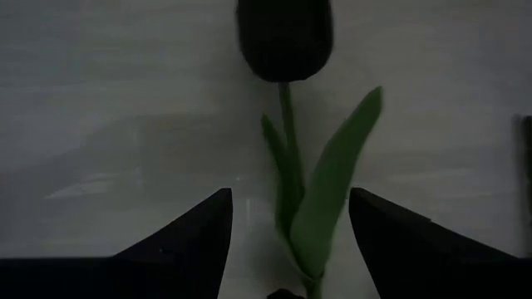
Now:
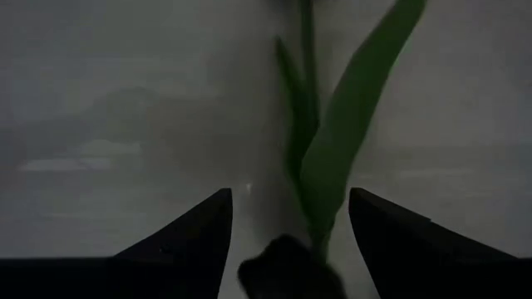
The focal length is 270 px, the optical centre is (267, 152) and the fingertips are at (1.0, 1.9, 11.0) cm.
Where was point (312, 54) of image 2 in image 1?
[294, 125]
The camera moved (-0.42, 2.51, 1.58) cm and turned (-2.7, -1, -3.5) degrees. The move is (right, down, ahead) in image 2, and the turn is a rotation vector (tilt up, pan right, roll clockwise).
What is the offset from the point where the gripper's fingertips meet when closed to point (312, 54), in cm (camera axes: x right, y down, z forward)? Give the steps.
Match in image 1: (294, 125)
Lens distortion: small
Corrected for the turn = (294, 125) rotated by (2.7, 1, 3.5) degrees = (301, 114)
Parallax in y = 114 − 54 = 60 px
Pixels from centre = 114 − 152 = -38 px
Depth = (focal length × move down − pixels from centre × move ahead) / parallax = (270 × 2.51 − (-38) × 1.58) / 60 = (677.7 − (-60.04)) / 60 = 737.74 / 60 = 12.3 cm
Right of the camera = (x − centre x) × depth / focal length = (312 − 267) × 12.3 / 270 = 2.0 cm
Down from the camera = (y − centre y) × depth / focal length = (54 − 152) × 12.3 / 270 = -4.5 cm
From the fingertips = (right, down, depth) − fingertips = (2.0, -4.5, 12.3) − (1.0, 1.9, 11.0) = (1.0, -6.4, 1.3) cm
Between the fingers? no
